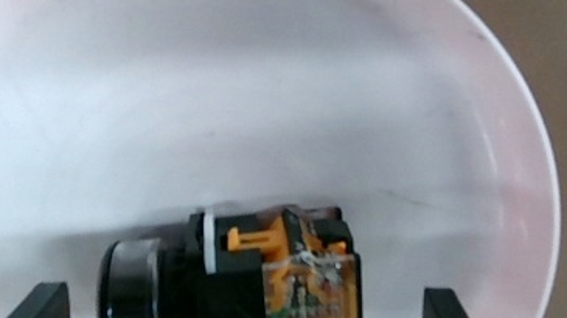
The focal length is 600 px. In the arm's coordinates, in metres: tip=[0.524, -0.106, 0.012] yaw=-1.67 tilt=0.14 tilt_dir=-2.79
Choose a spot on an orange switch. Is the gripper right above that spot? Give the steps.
Orange switch: at (233, 303)
Going straight down, the gripper lands at: (251, 301)
Offset right in the image ≈ -0.005 m
Offset up in the image ≈ 0.010 m
Image right, in the arm's axes = (cos(yaw), sin(yaw)) = (cos(-1.67), sin(-1.67)) = (-0.099, -0.995)
Image up, in the arm's axes = (-sin(yaw), cos(yaw)) = (0.995, -0.099)
Move = offset right × image right + offset up × image up = -0.005 × (-0.099, -0.995) + 0.010 × (0.995, -0.099) = (0.010, 0.004) m
Target = tip + move = (0.524, -0.106) + (0.010, 0.004) = (0.534, -0.102) m
Length of the move = √(0.010² + 0.004²) = 0.011 m
Lined up (within 0.02 m)? 0.011 < 0.02, so yes
